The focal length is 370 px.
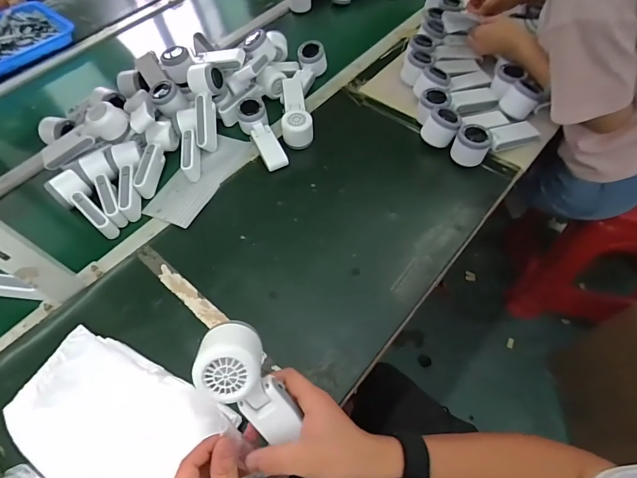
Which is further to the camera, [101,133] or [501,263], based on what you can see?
[501,263]

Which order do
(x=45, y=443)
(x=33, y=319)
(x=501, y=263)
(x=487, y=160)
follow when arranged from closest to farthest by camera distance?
(x=45, y=443)
(x=33, y=319)
(x=487, y=160)
(x=501, y=263)

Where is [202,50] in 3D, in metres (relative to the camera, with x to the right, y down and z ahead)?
(-0.243, -0.394, 0.763)

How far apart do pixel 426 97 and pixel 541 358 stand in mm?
919

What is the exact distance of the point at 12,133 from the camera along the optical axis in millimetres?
1277

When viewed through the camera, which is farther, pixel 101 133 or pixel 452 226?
pixel 101 133

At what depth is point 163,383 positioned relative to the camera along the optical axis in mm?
448

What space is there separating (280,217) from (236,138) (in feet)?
0.836

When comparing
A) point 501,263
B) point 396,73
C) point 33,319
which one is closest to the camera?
point 33,319

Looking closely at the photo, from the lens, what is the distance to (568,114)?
0.618 meters

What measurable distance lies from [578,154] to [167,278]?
76.3 centimetres

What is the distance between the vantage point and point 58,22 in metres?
1.042

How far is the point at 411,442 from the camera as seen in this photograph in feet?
1.150

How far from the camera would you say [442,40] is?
32.02 inches

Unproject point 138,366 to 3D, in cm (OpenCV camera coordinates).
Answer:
(-22.9, 16.3, 46.6)

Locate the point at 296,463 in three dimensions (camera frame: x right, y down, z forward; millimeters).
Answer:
(-19, 200, 324)

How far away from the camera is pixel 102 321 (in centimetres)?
53.8

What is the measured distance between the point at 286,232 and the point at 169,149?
315mm

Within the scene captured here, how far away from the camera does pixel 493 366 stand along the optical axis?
1189 mm

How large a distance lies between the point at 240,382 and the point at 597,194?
0.792 meters

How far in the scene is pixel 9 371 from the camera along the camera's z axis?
491 millimetres

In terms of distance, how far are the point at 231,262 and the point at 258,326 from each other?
11.8cm

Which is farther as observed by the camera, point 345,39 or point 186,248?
point 345,39
